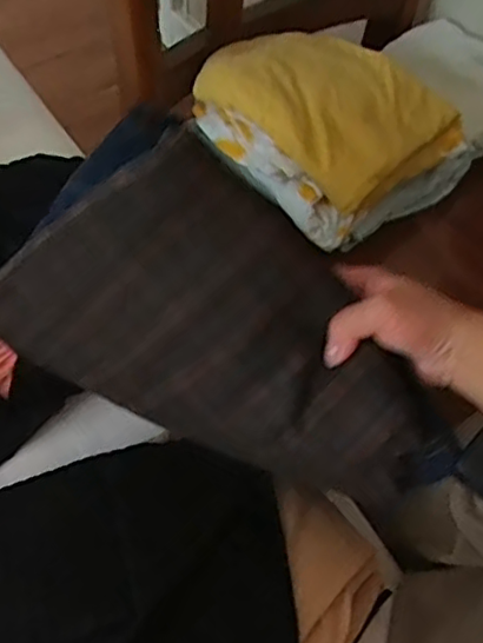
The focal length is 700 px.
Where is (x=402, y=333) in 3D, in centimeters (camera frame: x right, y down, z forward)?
(9.4, 0.7, 41.1)

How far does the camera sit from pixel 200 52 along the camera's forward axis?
0.726 m

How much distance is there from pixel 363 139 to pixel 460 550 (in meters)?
0.384

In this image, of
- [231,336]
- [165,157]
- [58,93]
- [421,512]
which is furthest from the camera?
[58,93]

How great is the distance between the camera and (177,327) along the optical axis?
0.413 meters

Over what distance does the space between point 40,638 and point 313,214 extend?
44.9 centimetres

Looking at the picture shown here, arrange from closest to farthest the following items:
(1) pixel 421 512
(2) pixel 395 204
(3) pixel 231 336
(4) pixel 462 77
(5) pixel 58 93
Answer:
(3) pixel 231 336
(1) pixel 421 512
(2) pixel 395 204
(4) pixel 462 77
(5) pixel 58 93

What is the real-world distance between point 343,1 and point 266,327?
0.556m

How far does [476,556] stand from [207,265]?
0.308 metres

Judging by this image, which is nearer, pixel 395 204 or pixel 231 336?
pixel 231 336

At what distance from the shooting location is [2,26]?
60.15 inches

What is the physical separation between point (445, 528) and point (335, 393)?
196 millimetres

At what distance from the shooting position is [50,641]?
0.394 meters

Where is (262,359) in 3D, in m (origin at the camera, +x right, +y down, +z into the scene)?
(0.012, 0.023, 0.415)

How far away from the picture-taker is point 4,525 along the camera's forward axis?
1.508ft

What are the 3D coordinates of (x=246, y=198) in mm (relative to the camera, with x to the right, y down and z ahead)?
(3, -67, 381)

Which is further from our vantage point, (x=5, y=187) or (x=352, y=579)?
(x=5, y=187)

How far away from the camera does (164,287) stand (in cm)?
40.2

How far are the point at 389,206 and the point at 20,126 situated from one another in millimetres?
400

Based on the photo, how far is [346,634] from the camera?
0.477 metres

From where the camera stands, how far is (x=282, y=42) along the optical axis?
734 mm

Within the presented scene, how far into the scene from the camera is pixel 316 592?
0.476 meters

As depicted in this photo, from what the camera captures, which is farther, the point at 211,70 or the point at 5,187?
the point at 211,70
